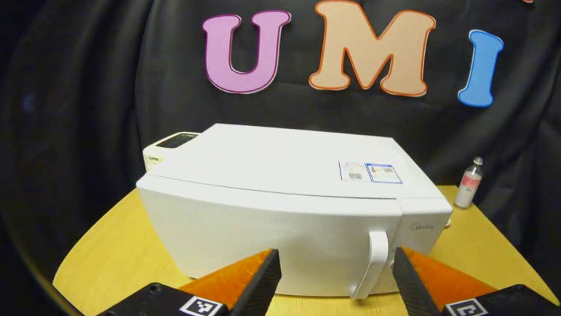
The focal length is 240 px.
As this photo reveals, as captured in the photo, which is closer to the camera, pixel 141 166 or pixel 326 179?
pixel 326 179

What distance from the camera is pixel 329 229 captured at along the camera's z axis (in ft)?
0.775

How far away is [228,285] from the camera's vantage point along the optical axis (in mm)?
106

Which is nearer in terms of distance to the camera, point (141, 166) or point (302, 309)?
point (302, 309)

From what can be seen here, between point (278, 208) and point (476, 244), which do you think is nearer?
point (278, 208)

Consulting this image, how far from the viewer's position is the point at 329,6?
514 millimetres

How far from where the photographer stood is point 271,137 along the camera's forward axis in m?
0.419

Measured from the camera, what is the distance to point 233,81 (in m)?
0.710

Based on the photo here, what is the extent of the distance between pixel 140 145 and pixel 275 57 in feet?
2.253

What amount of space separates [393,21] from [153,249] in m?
0.887

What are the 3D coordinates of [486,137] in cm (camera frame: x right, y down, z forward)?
(65.0, -7.4, 52.7)

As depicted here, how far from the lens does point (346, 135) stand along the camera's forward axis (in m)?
0.439

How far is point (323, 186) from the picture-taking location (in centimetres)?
26.3

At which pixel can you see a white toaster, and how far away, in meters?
[169, 142], 0.636 meters

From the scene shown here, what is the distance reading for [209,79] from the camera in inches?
28.95

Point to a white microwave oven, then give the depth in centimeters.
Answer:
(280,212), 23.4 centimeters

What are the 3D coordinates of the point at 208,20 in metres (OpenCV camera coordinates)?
(-0.284, -0.518, 0.647)

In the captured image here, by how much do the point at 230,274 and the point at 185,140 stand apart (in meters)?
0.607

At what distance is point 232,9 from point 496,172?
1.159 metres
